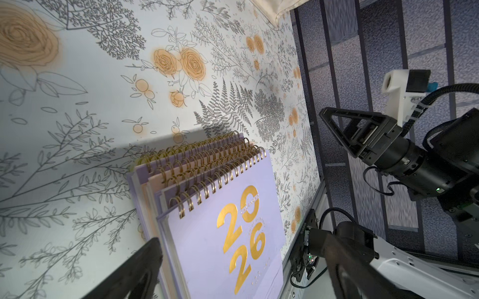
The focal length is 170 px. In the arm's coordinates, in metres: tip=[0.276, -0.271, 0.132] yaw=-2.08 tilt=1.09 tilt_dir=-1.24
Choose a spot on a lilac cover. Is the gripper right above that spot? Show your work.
Lilac cover: pixel (195, 250)
Going straight down, the gripper lands at: (191, 232)
Error right in the image ≈ 0.005 m
Error up in the image ≈ -0.012 m
Image right, in the arm's axes = (cos(yaw), sin(yaw)) = (cos(-2.08), sin(-2.08)) = (-0.487, -0.873)
Image up, in the arm's axes = (-sin(yaw), cos(yaw)) = (0.873, -0.487)
Move = error right * image right + error up * image up = 0.005 * (-0.487, -0.873) + (-0.012) * (0.873, -0.487) = (-0.013, 0.001) m
New position = tip + move = (0.276, -0.271) + (-0.013, 0.001) = (0.263, -0.270) m
Distance to move = sqrt((-0.013)^2 + 0.001^2) = 0.013 m
Lined up (within 0.02 m)? 0.013 < 0.02, so yes
